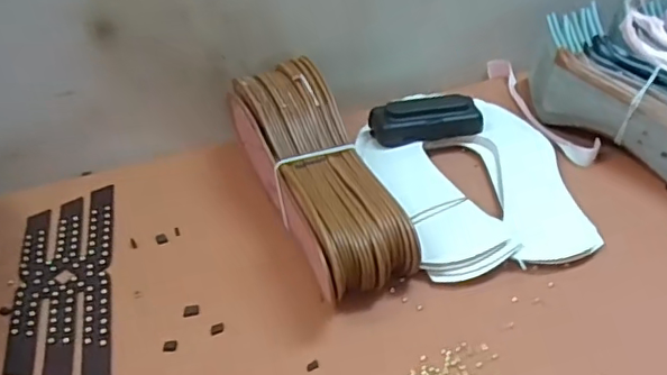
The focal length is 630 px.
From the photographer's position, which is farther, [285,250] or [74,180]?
[74,180]

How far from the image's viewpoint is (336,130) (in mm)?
527

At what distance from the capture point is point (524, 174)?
0.554 meters

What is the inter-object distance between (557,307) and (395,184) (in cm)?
16.7

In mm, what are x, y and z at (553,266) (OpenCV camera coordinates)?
(172, 62, 486)

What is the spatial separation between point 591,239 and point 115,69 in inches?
16.51

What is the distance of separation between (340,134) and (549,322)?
22.2cm

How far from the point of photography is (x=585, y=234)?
503 mm

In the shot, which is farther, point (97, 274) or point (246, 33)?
point (246, 33)

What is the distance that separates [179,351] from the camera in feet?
1.409

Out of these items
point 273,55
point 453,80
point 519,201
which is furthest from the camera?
point 453,80

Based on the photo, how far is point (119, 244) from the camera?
507mm

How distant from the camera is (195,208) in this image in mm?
545

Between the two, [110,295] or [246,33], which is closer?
[110,295]

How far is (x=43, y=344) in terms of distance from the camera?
0.429 meters

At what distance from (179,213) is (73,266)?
0.096 m

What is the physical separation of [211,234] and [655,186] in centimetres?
39.8

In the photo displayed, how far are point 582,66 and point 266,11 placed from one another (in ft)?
0.952

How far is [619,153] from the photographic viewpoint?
1.930 feet

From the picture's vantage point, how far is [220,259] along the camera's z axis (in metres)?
0.502

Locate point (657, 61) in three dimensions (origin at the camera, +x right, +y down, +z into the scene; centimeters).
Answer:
(31.4, -12.2, 60.9)

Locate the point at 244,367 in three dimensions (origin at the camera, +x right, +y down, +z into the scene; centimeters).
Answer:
(-6.1, 12.3, 42.0)

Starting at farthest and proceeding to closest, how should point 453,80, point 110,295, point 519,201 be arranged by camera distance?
point 453,80
point 519,201
point 110,295
